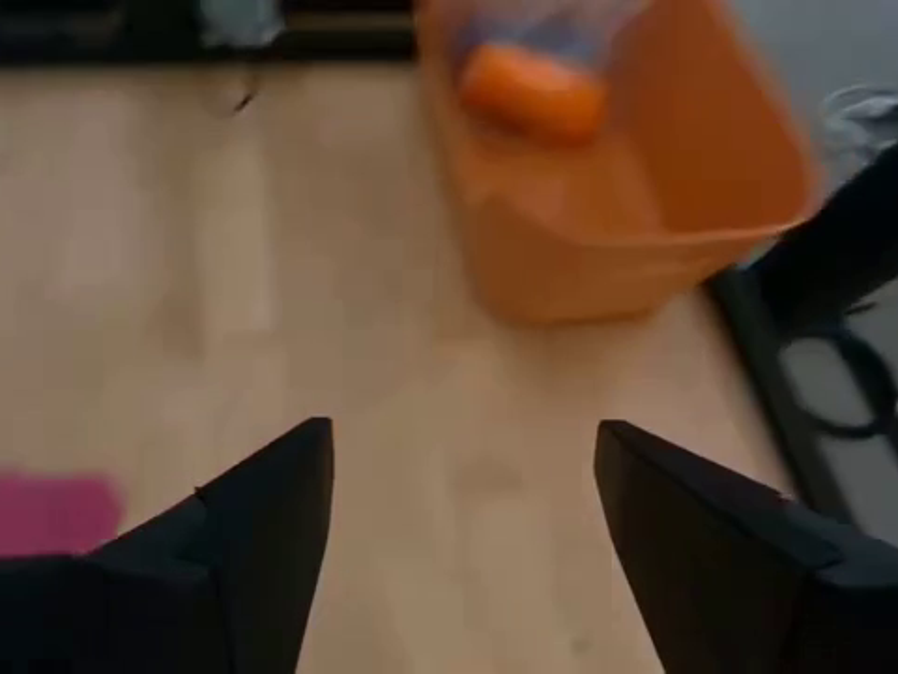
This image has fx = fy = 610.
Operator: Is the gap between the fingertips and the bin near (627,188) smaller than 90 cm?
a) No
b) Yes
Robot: b) Yes
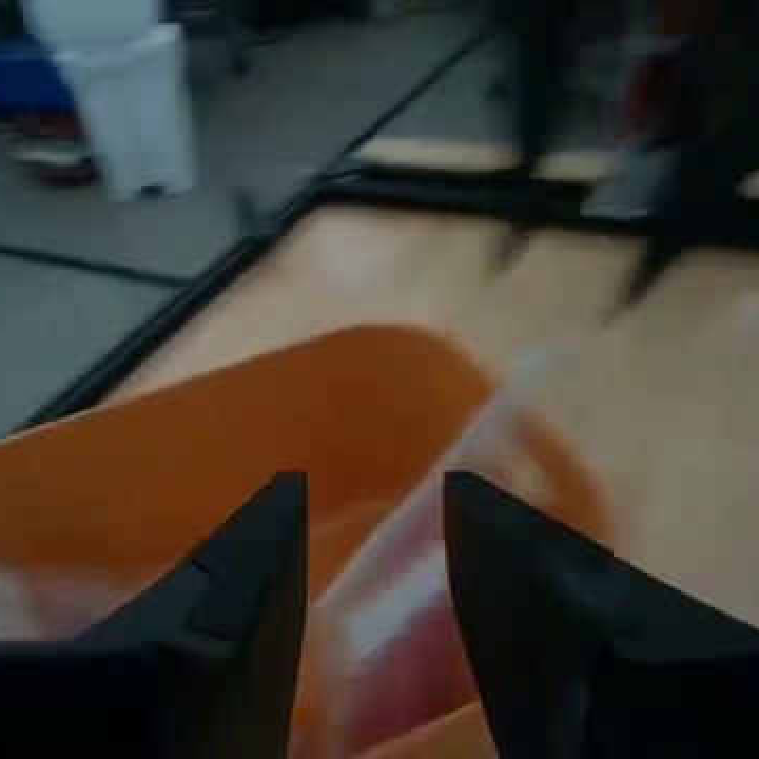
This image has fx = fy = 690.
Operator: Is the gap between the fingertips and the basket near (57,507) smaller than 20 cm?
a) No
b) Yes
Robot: a) No
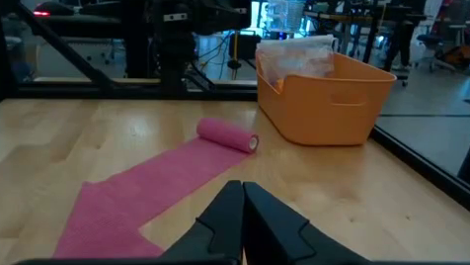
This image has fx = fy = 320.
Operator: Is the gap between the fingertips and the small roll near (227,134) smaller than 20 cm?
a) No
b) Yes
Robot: a) No
